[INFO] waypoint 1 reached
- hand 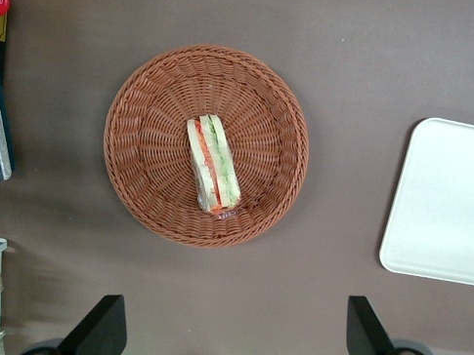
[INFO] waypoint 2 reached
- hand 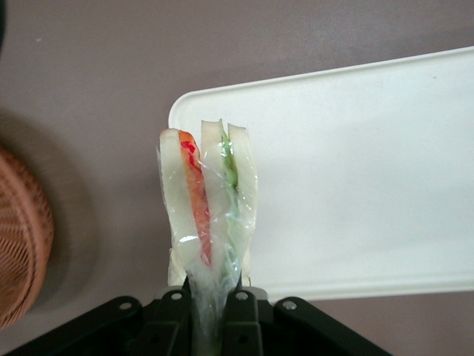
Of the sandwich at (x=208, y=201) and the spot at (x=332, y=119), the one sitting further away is the spot at (x=332, y=119).
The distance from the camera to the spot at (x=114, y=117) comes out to 335 millimetres.
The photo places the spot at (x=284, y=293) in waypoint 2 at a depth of 363 millimetres.
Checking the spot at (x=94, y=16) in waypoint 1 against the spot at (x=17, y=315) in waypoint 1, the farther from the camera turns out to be the spot at (x=17, y=315) in waypoint 1.
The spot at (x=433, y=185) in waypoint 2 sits 313 millimetres from the camera.
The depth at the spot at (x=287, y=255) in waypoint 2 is 351 millimetres.
